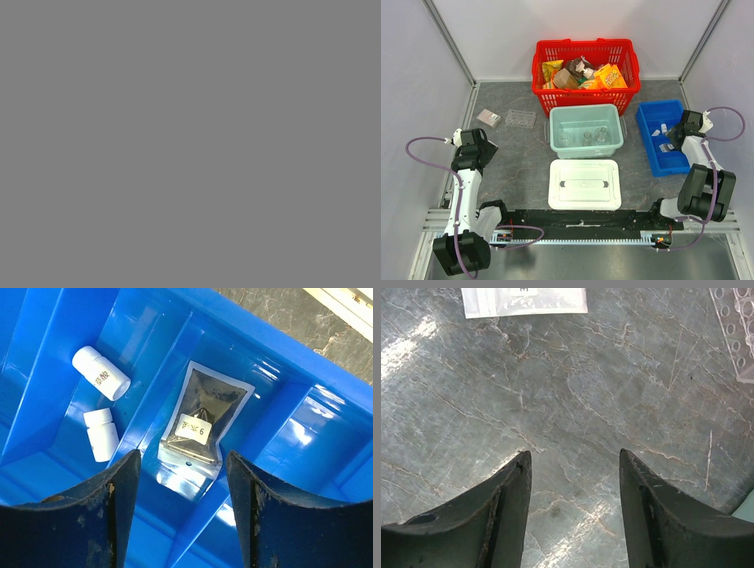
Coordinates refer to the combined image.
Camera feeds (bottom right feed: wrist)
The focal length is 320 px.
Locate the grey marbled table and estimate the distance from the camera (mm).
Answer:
(558, 385), 266 mm

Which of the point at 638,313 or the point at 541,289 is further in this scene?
the point at 638,313

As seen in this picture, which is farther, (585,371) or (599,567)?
(599,567)

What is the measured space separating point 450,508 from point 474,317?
179 millimetres

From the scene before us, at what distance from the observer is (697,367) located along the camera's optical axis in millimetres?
310

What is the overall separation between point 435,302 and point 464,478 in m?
0.134

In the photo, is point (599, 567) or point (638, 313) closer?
point (638, 313)

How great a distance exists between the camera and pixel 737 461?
359 mm

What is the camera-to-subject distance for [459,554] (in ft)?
0.193

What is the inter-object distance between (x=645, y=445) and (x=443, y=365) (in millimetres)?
193

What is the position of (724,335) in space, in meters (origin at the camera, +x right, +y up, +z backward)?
(0.157, 0.093, -0.308)

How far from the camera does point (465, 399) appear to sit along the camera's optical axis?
0.244m

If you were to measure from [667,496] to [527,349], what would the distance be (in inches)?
7.39

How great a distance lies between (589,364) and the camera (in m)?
0.271

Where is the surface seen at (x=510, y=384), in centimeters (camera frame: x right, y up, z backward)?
(-4.5, 3.4, -25.3)

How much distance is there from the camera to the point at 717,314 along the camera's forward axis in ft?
0.985

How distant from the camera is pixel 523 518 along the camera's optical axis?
4.87 inches

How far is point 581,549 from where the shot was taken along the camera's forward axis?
313 mm
